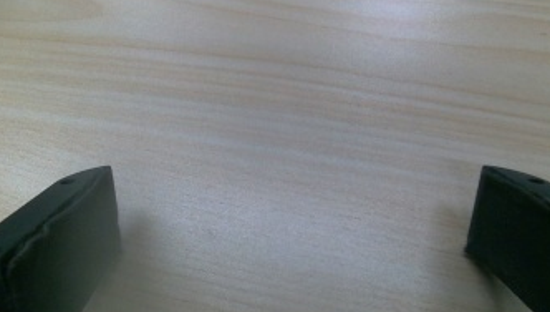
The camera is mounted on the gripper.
Q1. Which one is less deep in the scene, the spot at (451, 244) or the spot at (90, 263)?
A1. The spot at (90, 263)

Q2. which is deeper the spot at (431, 110) or the spot at (128, 307)
A2. The spot at (431, 110)

Q3. From the camera, how far is the spot at (383, 201)? Roughly is fine.
A3. Roughly 105 millimeters

